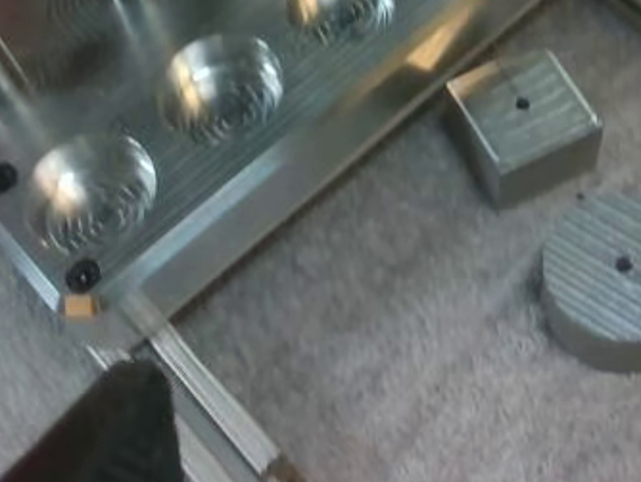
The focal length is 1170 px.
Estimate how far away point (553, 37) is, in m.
0.440
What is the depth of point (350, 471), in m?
0.363
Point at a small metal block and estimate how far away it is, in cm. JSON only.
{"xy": [526, 131], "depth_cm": 38.6}
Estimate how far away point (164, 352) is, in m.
0.365
